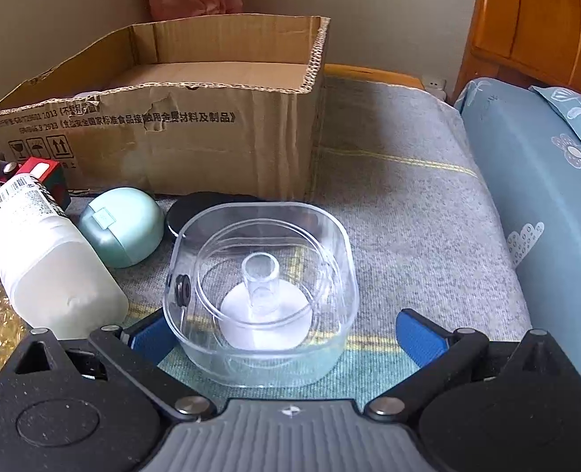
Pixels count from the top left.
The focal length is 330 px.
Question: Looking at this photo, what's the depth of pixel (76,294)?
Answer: 11.4 cm

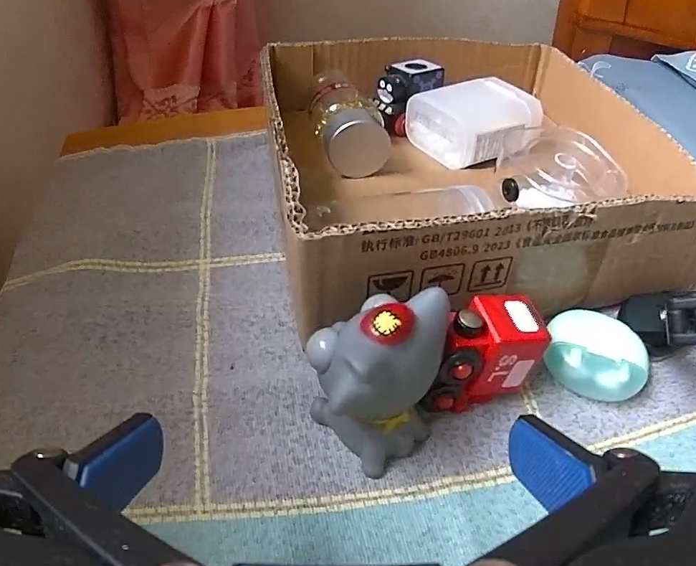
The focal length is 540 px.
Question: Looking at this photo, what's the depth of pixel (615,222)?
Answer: 23.2 cm

